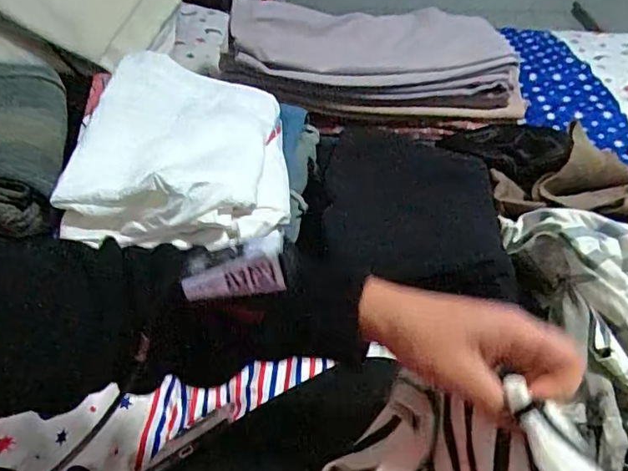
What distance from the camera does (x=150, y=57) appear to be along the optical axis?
2.352ft

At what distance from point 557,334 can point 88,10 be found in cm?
88.4

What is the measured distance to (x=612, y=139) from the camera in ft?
3.319

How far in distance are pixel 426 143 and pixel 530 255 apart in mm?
315

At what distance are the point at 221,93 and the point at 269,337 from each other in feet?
1.417

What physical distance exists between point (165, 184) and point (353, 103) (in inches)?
17.40

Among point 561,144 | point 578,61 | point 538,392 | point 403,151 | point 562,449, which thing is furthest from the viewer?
point 578,61

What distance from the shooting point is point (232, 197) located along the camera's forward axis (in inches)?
22.40

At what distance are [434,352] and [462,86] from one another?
25.32 inches

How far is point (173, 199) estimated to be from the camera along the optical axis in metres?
0.540

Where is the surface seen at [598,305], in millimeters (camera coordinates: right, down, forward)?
(289, 71, 562)

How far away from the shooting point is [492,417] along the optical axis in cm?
31.4

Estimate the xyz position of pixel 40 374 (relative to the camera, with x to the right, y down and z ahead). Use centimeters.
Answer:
(-19.1, 9.7, 39.0)

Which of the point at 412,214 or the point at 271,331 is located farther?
the point at 412,214

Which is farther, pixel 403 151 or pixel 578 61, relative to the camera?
pixel 578 61

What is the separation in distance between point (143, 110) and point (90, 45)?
0.314 m

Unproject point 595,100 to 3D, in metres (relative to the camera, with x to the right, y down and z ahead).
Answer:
(0.552, -0.264, 1.078)

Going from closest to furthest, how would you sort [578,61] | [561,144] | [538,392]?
1. [538,392]
2. [561,144]
3. [578,61]

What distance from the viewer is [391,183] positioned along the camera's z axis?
0.929 meters

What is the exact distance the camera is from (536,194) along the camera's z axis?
0.763 m

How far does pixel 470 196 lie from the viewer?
0.863m

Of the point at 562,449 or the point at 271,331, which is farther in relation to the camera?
the point at 271,331

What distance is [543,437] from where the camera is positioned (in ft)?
0.938
